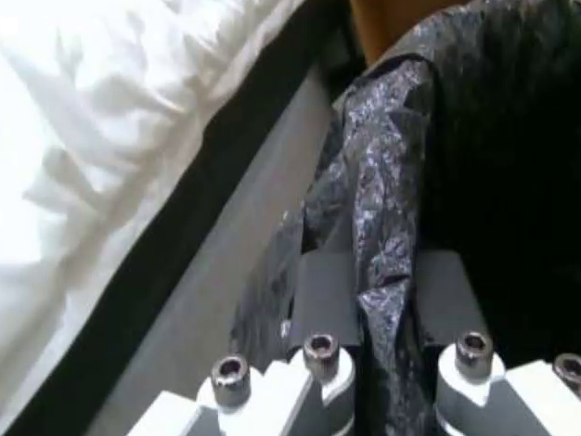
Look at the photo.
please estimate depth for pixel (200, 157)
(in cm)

70.6 cm

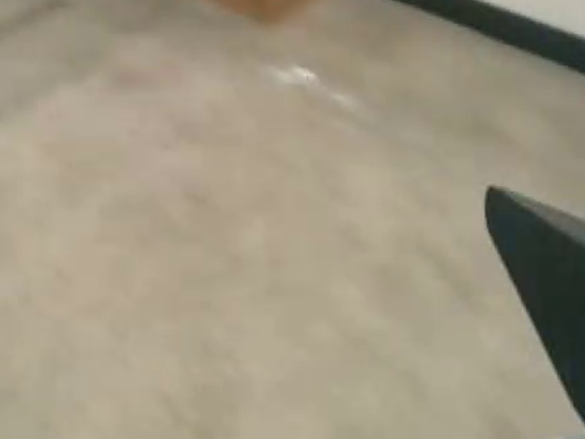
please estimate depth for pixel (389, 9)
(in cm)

132.0 cm

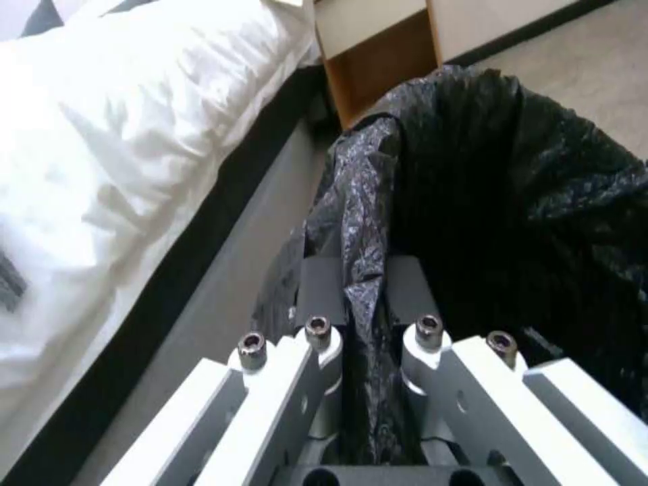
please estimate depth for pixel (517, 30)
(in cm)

132.3 cm

